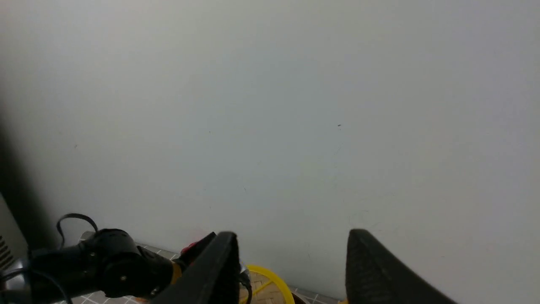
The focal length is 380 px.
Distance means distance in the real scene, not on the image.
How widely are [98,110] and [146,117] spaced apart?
140 millimetres

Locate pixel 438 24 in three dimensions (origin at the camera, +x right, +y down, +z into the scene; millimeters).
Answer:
(200, -168, 480)

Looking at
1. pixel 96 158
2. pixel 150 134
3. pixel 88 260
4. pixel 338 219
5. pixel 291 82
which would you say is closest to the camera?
pixel 88 260

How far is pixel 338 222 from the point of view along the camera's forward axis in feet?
2.315

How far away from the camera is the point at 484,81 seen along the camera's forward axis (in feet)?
1.603

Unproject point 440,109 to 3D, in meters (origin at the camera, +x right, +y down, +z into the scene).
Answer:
(0.223, -0.068, 0.528)

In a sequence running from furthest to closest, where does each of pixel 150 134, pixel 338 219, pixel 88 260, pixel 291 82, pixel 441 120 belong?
pixel 150 134, pixel 338 219, pixel 291 82, pixel 441 120, pixel 88 260

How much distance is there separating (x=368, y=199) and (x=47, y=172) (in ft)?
3.024

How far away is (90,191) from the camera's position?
3.414 ft

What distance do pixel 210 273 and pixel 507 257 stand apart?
63.2 cm

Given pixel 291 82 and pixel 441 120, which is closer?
pixel 441 120

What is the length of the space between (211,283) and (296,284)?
80.5 centimetres

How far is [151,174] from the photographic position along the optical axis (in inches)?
34.87

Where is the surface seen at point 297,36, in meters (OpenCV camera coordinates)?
(0.028, -0.182, 0.568)

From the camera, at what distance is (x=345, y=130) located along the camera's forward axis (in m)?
0.608

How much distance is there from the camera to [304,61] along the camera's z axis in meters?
0.582

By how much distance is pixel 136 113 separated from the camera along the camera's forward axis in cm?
80.8

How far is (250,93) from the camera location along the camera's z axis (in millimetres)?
654

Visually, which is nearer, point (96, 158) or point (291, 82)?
point (291, 82)

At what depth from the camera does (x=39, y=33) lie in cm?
81.9

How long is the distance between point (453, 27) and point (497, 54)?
0.204 feet

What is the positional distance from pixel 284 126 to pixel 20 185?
1005 millimetres

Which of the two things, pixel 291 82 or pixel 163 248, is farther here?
pixel 163 248
